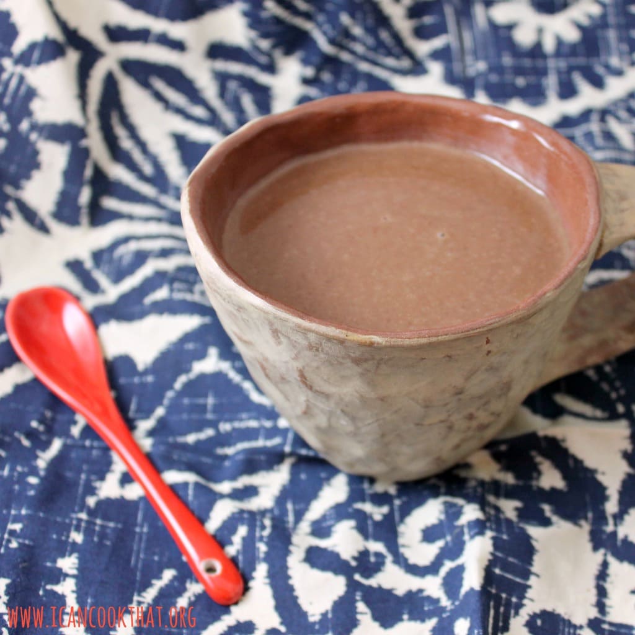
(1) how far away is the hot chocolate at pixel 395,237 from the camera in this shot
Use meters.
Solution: Roughly 0.308m.
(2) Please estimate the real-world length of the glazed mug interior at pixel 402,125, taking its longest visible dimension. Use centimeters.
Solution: Looks like 10.0cm.
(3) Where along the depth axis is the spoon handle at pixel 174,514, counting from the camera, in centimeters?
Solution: It's about 32.0cm away.
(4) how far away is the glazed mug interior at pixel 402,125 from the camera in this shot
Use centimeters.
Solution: The glazed mug interior at pixel 402,125 sits about 33.1cm away.
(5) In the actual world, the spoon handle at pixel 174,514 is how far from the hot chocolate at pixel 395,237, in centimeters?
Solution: 9.1cm or so.
